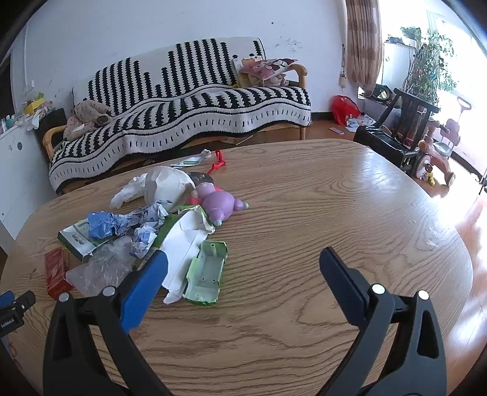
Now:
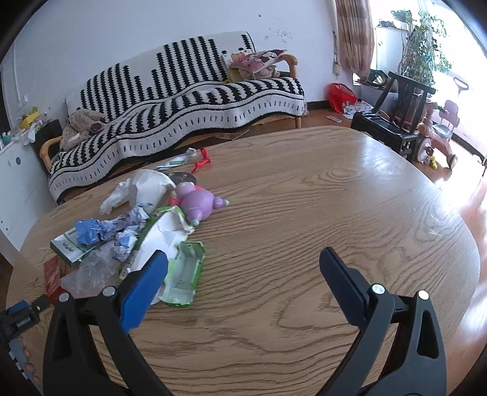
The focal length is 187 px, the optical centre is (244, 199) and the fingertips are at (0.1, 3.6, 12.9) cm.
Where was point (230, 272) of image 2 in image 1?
[251, 272]
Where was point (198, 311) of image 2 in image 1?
[220, 310]
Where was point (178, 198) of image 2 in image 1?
[199, 198]
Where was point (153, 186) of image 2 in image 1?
[174, 184]
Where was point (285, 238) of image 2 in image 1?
[301, 242]
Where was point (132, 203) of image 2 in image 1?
[149, 199]
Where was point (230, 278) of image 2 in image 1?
[251, 277]
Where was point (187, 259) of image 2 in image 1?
[208, 258]
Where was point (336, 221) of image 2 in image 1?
[347, 229]
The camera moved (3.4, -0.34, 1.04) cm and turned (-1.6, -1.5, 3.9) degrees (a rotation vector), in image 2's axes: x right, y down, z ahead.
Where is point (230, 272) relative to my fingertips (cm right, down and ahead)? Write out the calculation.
In image 1: (251, 272)
Lens distortion: small
With the camera's turn undone = (251, 272) rotated by (1.6, 1.5, -3.9) degrees = (261, 265)
Parallax in x = 261 - 230 = 31 px
Pixels from centre = 261 - 244 = 17 px
Depth = (focal length × move right - pixels from centre × move ahead) / parallax = (187 × 3.4 - 17 × 1.04) / 31 = (635.8 - 17.68) / 31 = 618.12 / 31 = 19.9 cm
Right of the camera ≈ -1.6 cm
Down from the camera ≈ 8.2 cm
From the fingertips = (right, down, depth) - fingertips = (-1.6, 8.2, 19.9) - (0.1, 3.6, 12.9) = (-1.7, 4.6, 7.0) cm
Between the fingers? no
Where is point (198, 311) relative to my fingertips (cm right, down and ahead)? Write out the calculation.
In image 1: (220, 310)
Lens distortion: too large to triangulate
Depth by eye ≈ 16.2 cm
Right of the camera ≈ -4.7 cm
Down from the camera ≈ 11.4 cm
From the fingertips = (right, down, depth) - fingertips = (-4.7, 11.4, 16.2) - (0.1, 3.6, 12.9) = (-4.8, 7.8, 3.3) cm
Between the fingers? no
